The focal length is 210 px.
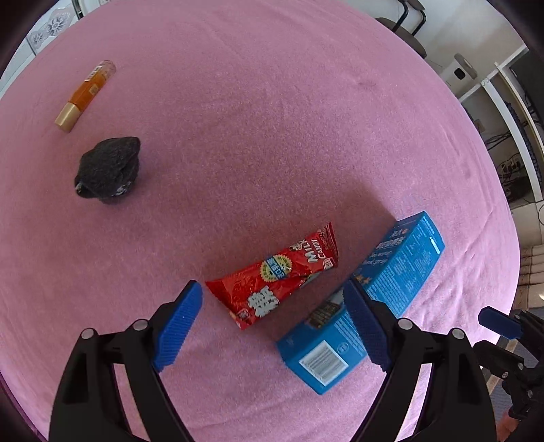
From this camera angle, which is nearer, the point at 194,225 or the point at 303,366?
the point at 303,366

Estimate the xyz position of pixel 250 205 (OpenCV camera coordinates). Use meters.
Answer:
(-0.019, -0.019, 0.177)

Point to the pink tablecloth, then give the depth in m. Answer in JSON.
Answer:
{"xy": [272, 119], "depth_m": 0.194}

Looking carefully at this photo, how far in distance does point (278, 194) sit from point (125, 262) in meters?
0.154

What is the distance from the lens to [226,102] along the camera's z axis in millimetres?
191

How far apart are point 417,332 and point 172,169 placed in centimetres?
21.1

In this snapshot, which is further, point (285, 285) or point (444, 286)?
point (444, 286)

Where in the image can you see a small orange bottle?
[85, 95]

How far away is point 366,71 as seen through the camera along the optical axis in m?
0.232

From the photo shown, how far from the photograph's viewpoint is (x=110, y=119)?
171 millimetres

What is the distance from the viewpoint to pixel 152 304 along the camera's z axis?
0.152 metres

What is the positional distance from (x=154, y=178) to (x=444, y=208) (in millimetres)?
343

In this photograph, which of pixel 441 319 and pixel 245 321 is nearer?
pixel 245 321

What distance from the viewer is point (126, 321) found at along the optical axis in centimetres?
14.5

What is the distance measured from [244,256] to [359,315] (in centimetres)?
10.5

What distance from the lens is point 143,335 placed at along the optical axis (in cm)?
6.3

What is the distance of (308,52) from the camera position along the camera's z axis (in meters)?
0.223

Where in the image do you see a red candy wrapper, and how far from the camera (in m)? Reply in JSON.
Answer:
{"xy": [279, 275], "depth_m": 0.151}

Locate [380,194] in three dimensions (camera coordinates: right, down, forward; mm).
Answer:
(113, -34, 197)

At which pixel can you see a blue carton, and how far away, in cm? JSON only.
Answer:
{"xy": [391, 284], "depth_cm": 13.6}

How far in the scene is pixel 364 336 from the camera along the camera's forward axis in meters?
0.082
